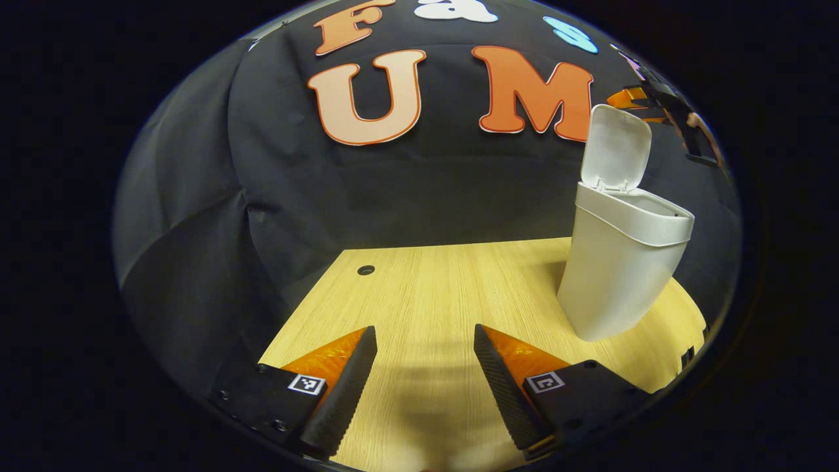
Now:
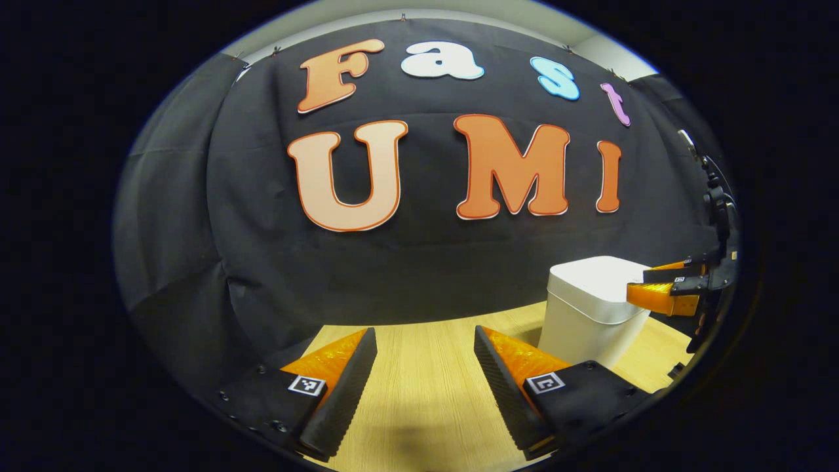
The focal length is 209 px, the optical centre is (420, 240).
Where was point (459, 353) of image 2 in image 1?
[479, 278]
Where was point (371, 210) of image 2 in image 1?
[391, 122]
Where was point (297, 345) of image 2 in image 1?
[314, 274]
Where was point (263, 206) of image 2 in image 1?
[285, 133]
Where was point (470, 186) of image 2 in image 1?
[493, 102]
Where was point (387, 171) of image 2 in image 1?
[406, 88]
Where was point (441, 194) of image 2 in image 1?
[462, 110]
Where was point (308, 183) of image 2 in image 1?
[328, 106]
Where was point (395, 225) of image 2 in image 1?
[417, 138]
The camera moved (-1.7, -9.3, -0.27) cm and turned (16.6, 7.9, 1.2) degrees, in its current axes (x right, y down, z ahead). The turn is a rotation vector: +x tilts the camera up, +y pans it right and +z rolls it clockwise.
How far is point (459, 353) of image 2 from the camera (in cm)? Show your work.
Same point in image 1: (479, 278)
Lens distortion: too large to triangulate
Depth ≈ 48.7 cm
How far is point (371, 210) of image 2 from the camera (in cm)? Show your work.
Same point in image 1: (391, 122)
Lens distortion: too large to triangulate
Depth ≈ 47.0 cm
